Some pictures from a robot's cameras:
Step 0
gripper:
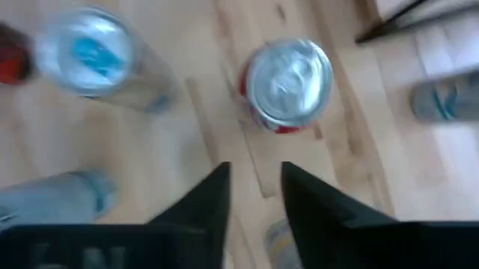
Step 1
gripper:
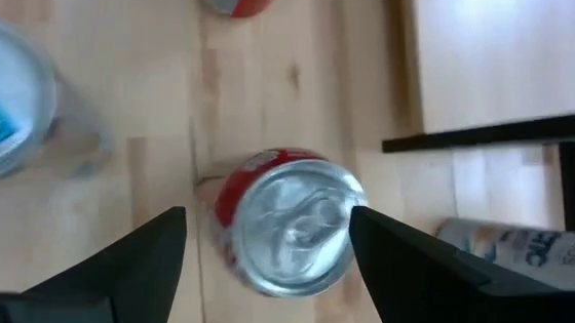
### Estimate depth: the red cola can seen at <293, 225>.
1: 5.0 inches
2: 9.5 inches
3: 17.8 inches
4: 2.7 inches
1

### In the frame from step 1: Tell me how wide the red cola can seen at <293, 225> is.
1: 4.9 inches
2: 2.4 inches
2

